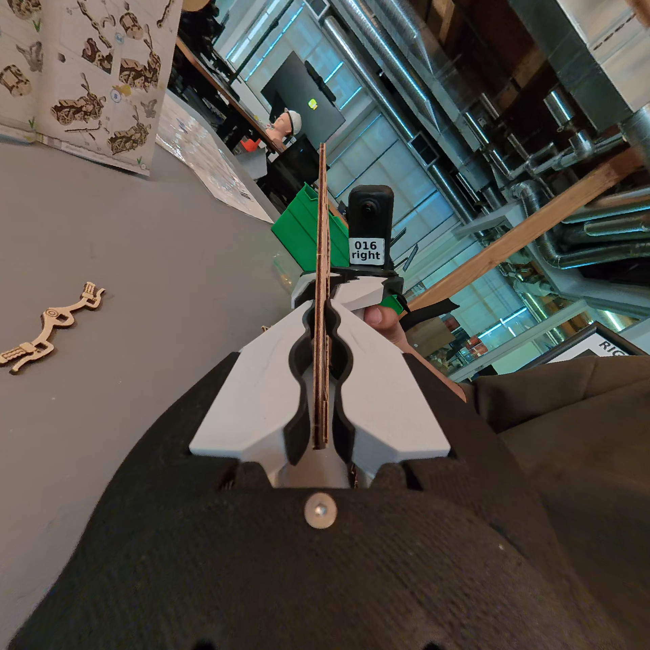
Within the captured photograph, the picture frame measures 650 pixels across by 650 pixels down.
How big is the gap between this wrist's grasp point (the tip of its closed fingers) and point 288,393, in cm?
8.2

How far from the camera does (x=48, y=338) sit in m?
0.118

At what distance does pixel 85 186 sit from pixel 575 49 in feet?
9.833

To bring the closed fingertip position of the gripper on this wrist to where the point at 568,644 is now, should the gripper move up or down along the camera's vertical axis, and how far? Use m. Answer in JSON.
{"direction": "down", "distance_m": 0.058}

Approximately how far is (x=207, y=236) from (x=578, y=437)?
0.432 metres

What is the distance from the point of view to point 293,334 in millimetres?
103

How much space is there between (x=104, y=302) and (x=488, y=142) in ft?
15.878

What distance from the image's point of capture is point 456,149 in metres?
4.348

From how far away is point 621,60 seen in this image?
173.0 cm

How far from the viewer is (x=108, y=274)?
0.162 metres

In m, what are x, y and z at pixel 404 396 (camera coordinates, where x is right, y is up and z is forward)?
(0.023, -0.021, 0.079)

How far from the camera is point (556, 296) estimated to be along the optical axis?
4230 mm

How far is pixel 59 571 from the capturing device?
0.082m

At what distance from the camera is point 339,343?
102 millimetres

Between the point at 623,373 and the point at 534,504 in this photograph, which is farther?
the point at 623,373

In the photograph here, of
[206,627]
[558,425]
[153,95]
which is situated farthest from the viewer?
[558,425]

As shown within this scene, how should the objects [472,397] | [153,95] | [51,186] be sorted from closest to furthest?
[51,186] < [153,95] < [472,397]

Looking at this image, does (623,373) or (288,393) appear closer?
(288,393)

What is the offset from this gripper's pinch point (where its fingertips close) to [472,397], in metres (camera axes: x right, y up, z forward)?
(0.222, -0.123, 0.259)

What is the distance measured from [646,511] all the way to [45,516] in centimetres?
34.4

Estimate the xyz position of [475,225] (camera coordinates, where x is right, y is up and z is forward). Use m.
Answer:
(2.567, 1.701, 4.653)

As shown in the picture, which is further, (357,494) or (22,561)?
(22,561)

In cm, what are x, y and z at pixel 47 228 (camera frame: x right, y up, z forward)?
(-15.2, 5.3, 14.9)

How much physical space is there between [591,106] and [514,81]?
5.718 ft

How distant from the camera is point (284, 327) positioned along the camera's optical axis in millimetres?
108

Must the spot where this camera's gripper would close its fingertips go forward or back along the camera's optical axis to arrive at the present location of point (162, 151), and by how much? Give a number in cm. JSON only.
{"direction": "forward", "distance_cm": 18.4}
